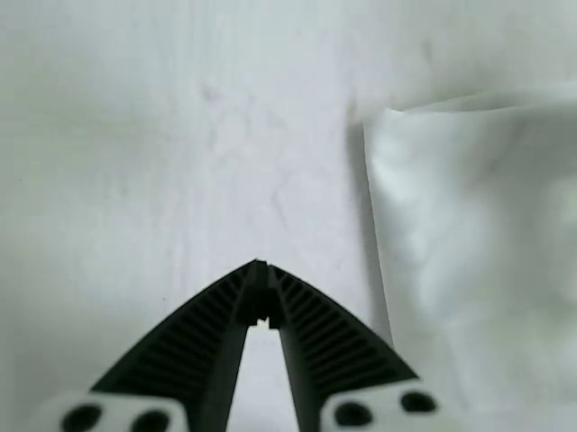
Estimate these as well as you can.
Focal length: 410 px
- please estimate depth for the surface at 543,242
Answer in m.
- 0.201 m
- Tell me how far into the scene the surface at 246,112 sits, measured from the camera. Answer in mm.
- 197 mm
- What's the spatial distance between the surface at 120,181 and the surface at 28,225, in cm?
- 5.4 cm
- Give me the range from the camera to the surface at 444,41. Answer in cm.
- 18.8 cm
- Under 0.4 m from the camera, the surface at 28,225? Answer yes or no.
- yes
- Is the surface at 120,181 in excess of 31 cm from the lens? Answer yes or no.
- no
